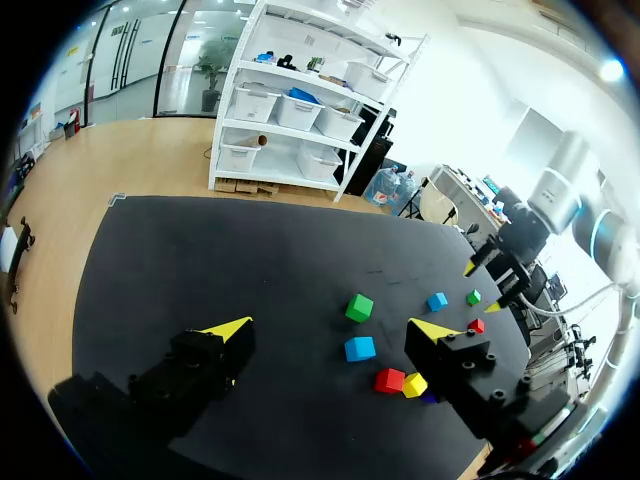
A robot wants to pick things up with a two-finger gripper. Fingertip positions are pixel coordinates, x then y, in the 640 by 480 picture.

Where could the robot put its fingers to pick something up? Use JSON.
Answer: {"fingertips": [[337, 300], [374, 318]]}

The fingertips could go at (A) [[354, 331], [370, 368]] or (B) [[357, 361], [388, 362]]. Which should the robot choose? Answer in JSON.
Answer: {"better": "A", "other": "finger_hits_object"}

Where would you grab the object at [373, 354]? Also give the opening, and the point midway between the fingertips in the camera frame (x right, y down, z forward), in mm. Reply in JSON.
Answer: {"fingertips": [[353, 331], [358, 372]], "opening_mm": 65, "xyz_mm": [37, 154, 274]}

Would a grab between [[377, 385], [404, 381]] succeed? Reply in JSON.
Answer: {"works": false, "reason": "blocked"}

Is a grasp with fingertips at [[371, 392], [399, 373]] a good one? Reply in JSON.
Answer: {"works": true}

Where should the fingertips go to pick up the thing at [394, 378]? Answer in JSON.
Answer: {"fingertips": [[386, 364], [389, 399]]}

